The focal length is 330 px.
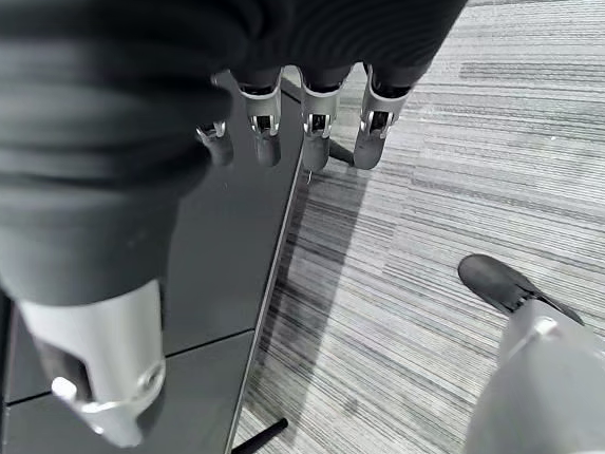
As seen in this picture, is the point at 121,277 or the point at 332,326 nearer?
the point at 121,277

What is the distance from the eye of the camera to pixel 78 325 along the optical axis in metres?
0.062

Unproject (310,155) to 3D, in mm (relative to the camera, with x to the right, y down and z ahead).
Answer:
(5, -39, 187)

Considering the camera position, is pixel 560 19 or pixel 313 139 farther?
pixel 560 19

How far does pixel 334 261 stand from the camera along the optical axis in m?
0.742

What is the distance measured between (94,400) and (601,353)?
247 millimetres

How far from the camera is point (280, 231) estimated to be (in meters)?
0.584

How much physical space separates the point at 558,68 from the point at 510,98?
0.236ft

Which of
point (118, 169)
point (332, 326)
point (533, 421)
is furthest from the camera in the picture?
point (332, 326)

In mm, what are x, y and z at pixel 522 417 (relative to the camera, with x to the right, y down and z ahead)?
(106, 93, 162)

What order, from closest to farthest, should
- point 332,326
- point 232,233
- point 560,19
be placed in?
1. point 232,233
2. point 560,19
3. point 332,326

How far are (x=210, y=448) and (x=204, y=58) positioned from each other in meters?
0.710

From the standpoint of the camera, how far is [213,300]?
501 millimetres

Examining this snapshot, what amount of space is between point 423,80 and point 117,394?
28.48 inches

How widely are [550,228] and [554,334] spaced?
40.7 cm

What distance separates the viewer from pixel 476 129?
60.4 centimetres

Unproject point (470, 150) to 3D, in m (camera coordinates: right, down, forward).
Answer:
(0.294, -0.134, 0.607)

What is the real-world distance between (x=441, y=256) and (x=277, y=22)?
0.614 meters

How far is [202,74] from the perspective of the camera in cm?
6.2

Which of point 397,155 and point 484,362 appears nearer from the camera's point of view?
point 484,362

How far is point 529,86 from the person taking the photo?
56.6 centimetres

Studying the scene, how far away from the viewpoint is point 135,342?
0.070 m

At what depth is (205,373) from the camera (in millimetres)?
530
